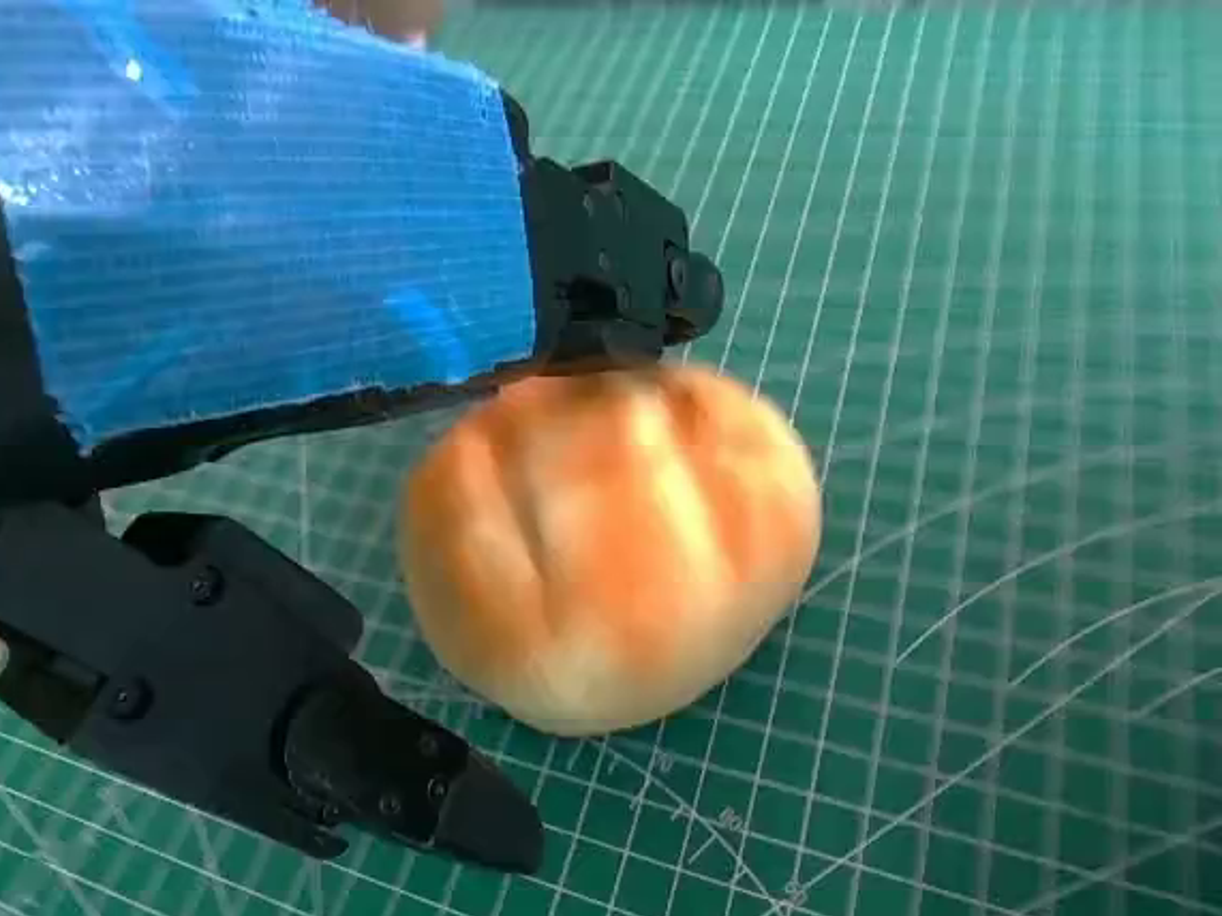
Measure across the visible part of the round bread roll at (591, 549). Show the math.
Actual size ≈ 7.5 cm
Edges: (407, 591), (821, 497)
Apparent size = √((821 - 407)² + (591 - 497)²) = 425 px
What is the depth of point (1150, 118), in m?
0.23
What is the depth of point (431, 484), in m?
0.14
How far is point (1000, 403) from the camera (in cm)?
18.6
